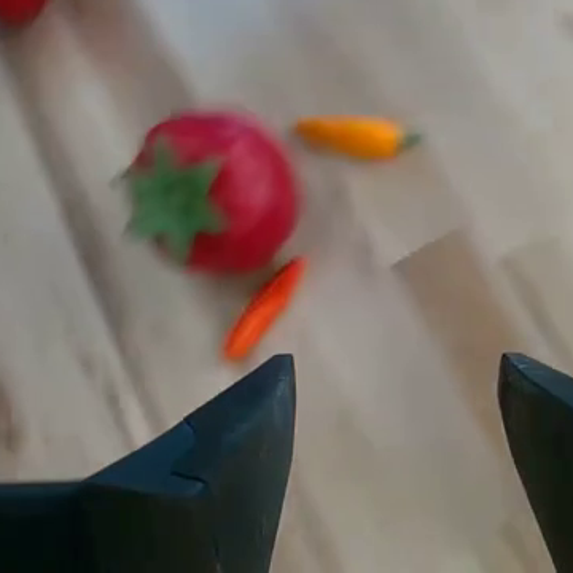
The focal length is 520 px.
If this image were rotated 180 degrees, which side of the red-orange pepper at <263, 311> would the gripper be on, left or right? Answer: left
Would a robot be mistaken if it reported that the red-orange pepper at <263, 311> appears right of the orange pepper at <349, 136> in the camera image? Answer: yes
